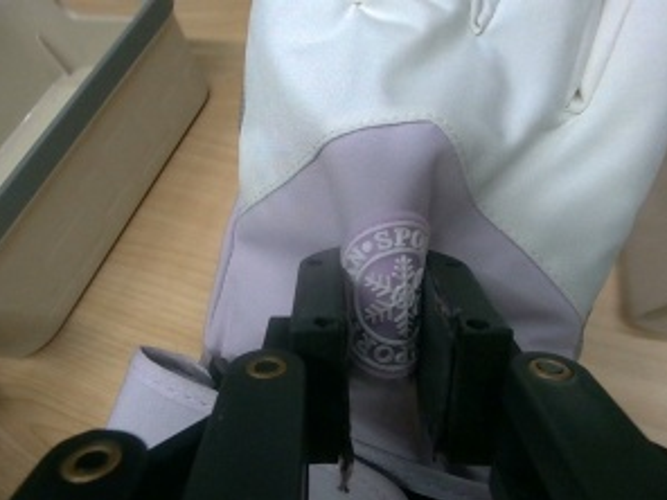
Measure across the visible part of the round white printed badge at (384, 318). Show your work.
Real size ≈ 3.0 cm
Opposite edges: (384, 224), (384, 377)
Size in pixels = 377 - 224 = 153 px
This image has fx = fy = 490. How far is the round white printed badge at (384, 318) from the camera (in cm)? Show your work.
Depth = focal length * real size / size in pixels = 490 * 3.0 / 153 = 9.6 cm
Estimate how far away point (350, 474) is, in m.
0.082
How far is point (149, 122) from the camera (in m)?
0.329
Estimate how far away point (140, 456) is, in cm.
5.6
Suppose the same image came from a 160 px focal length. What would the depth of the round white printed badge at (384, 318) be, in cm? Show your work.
Depth = focal length * real size / size in pixels = 160 * 3.0 / 153 = 3.1 cm
